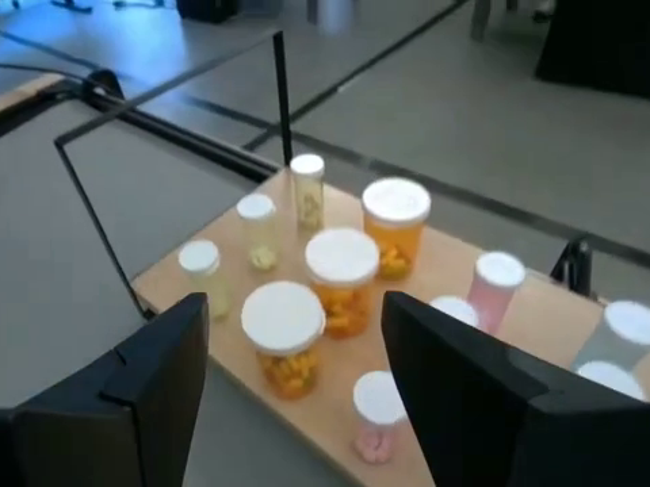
Operator: Say how the jaws should travel, in their own frame, to arrive at the white cap seen at (283, 318). Use a full sentence.
Robot: The hand-frame displacement from the fingertips to the white cap seen at (283, 318) is 0.001 m to the left, 0.066 m down and 0.112 m forward.
Operator: In 3D, how far are the fingertips from the small pink bottle seen at (500, 269)? Use a full sentence.
Robot: The distance from the fingertips to the small pink bottle seen at (500, 269) is 0.187 m.
